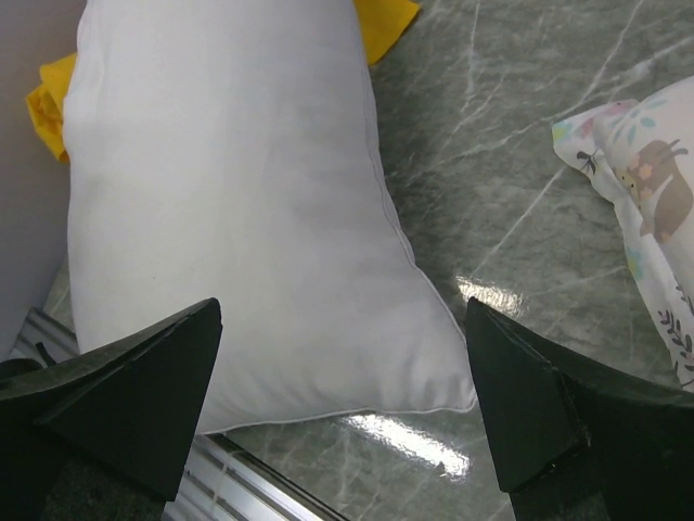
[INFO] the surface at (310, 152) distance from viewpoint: 29 centimetres
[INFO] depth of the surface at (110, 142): 33 centimetres
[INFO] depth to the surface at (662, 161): 24 centimetres
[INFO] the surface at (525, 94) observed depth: 39 centimetres
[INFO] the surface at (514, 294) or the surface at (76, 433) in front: the surface at (76, 433)
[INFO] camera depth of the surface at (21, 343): 68 centimetres
